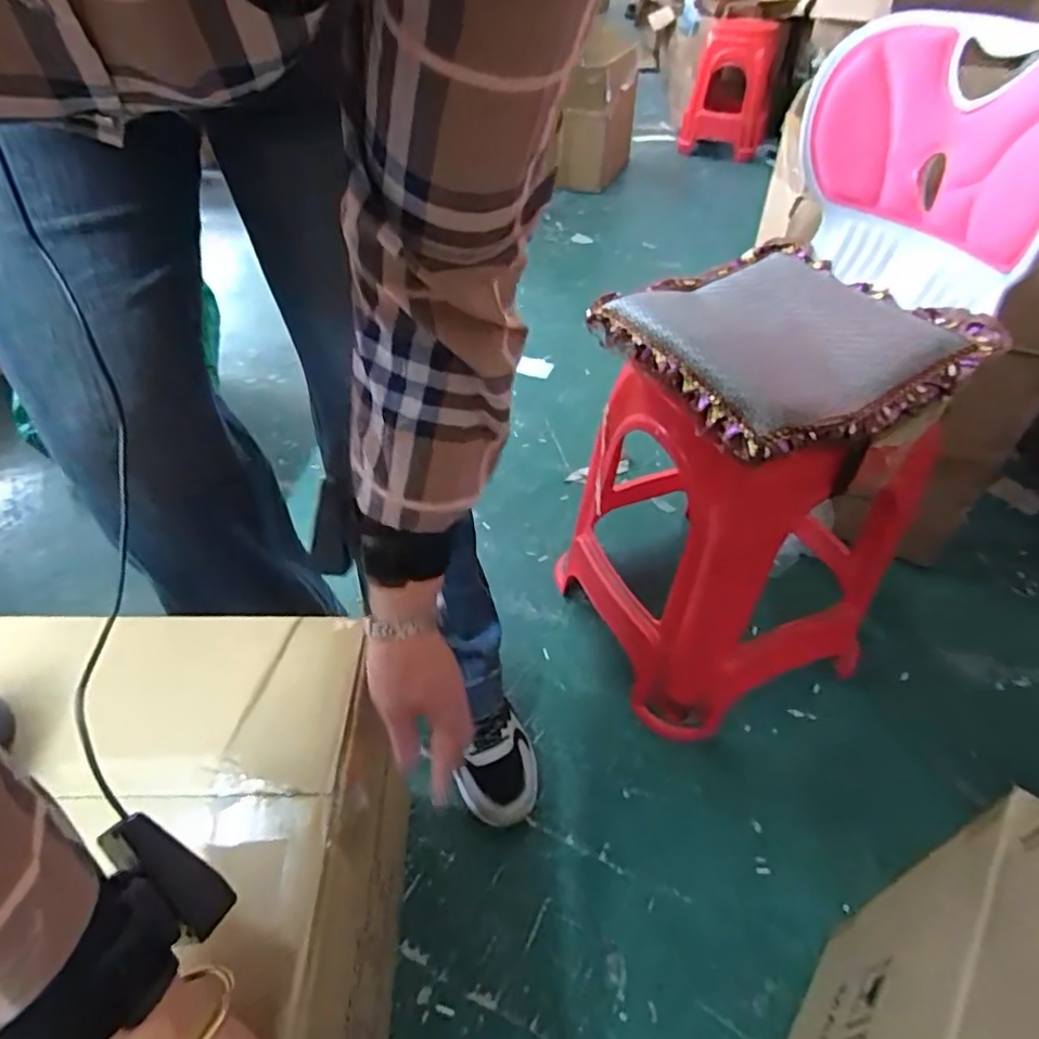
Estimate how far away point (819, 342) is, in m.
0.642
